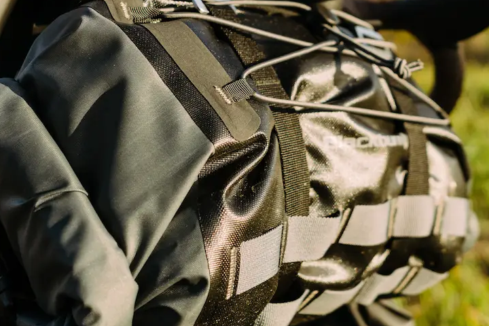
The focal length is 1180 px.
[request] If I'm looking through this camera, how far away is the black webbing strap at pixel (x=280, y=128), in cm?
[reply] I'd say 62.2 cm.
